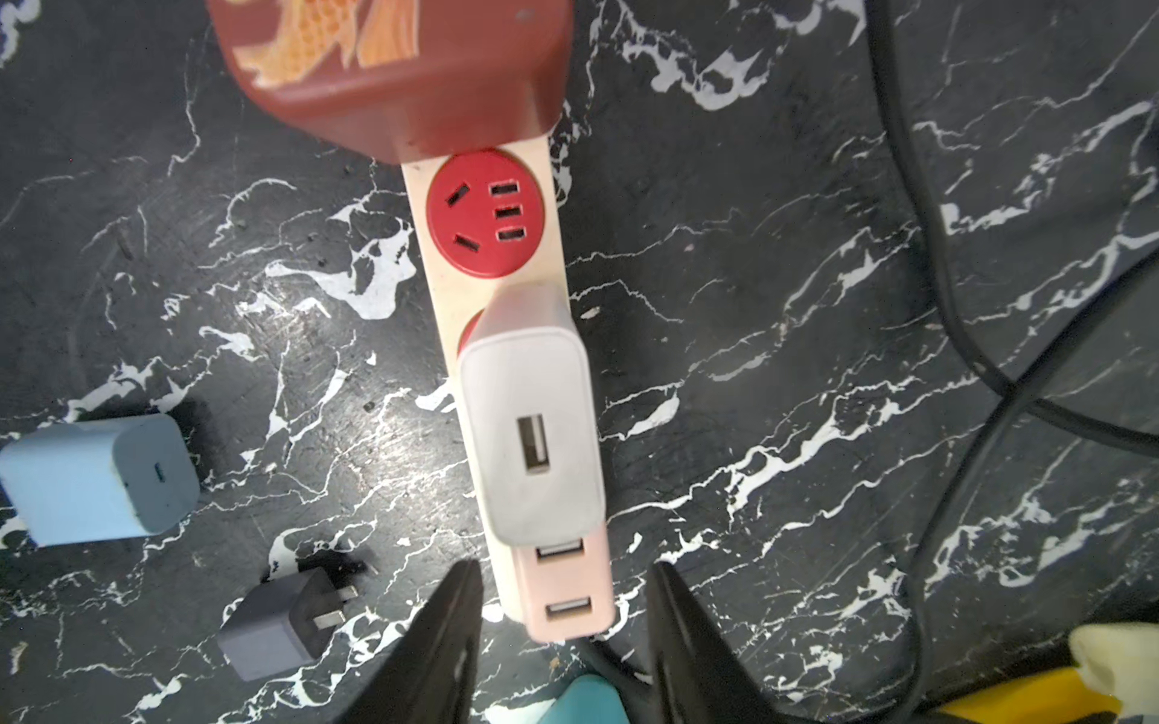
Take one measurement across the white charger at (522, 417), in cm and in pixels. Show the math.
Real span ≈ 2.6 cm
Endpoints: (464, 426), (594, 408)
Span in the image = √((594 − 464)² + (426 − 408)²) = 131 px
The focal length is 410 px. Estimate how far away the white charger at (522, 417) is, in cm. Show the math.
Depth = focal length × real span ÷ span in the image = 410 × 2.6 ÷ 131 = 8.1 cm
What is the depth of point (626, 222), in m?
0.158
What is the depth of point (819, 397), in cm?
18.3
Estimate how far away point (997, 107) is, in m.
0.154
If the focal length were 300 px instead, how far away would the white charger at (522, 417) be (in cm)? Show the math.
Depth = focal length × real span ÷ span in the image = 300 × 2.6 ÷ 131 = 6.0 cm
